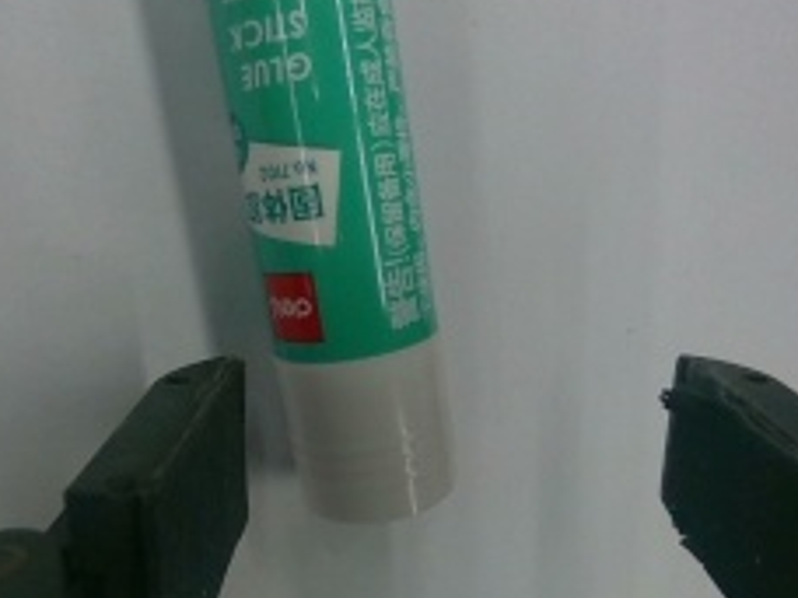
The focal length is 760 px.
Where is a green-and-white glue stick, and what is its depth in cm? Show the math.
Location: (348, 211)
Opposite edges: (257, 241), (422, 210)
Size in the image = sqrt((422 - 257)**2 + (241 - 210)**2) = 168 px
Actual size ~ 2.3 cm
Depth = focal length * actual size / size in the image = 760 * 2.3 / 168 = 10.4 cm
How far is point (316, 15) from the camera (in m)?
0.09
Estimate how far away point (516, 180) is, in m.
0.14
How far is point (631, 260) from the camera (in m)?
0.15
